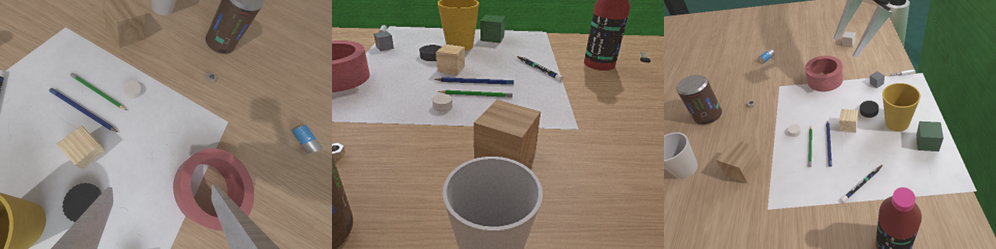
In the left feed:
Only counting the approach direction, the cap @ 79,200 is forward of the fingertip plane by 0.093 m.
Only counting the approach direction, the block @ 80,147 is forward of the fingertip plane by 0.110 m.
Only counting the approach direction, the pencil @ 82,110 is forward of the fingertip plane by 0.174 m.
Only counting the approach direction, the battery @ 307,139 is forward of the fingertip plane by 0.186 m.
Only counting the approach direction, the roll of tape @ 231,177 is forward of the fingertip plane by 0.128 m.
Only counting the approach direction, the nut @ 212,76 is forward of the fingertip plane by 0.260 m.
